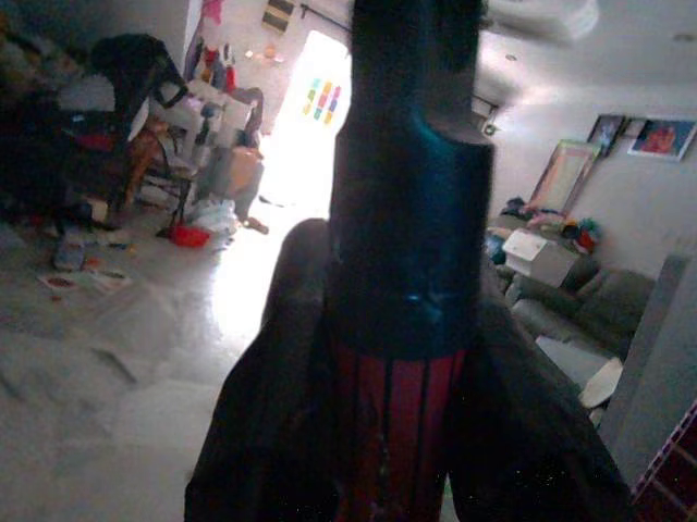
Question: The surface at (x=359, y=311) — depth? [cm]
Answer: 6.0 centimetres

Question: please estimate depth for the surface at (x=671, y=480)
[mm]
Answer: 557 millimetres

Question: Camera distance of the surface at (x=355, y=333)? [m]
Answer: 0.061 metres

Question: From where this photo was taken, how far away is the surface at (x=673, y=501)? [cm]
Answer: 53.9 centimetres

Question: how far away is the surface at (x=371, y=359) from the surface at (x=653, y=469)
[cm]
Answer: 71.9 centimetres

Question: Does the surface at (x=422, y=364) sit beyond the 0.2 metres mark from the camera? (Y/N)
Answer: N

